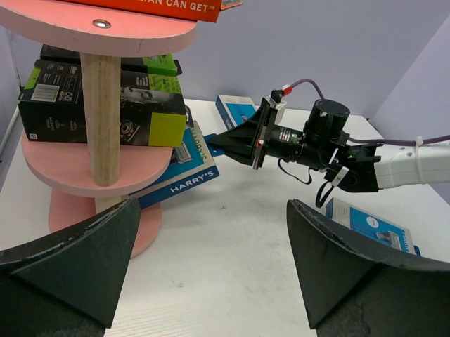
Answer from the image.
**sideways move needed to align with the wooden post at (x=100, y=70)?**
Something like 0.092m left.

**How much more forward travel do the fingers need to be level with the wooden post at (x=100, y=70)?**
Close to 0.112m.

